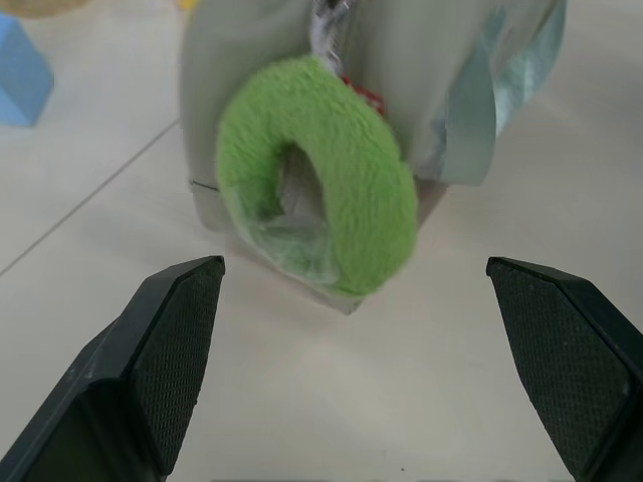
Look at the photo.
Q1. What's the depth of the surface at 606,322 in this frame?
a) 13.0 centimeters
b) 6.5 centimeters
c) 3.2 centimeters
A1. b)

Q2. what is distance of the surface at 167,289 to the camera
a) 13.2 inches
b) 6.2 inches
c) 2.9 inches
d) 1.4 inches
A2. c)

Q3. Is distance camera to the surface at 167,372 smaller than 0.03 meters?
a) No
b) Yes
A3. a)

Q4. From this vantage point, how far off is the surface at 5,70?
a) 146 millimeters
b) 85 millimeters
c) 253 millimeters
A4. c)

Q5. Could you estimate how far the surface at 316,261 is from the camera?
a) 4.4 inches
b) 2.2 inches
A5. a)

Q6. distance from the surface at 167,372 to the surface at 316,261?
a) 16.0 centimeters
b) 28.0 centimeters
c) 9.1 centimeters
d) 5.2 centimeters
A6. d)

